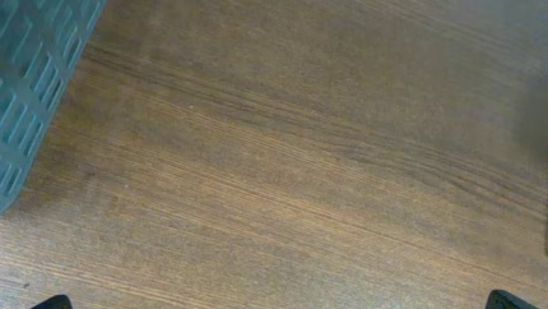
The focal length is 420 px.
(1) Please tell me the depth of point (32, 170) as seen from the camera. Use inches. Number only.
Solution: 13.6
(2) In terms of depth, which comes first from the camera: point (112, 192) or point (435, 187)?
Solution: point (112, 192)
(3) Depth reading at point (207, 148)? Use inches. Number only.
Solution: 14.9
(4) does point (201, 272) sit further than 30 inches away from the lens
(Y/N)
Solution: N
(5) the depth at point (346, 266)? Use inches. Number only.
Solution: 14.8
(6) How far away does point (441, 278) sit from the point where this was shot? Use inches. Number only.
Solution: 15.4
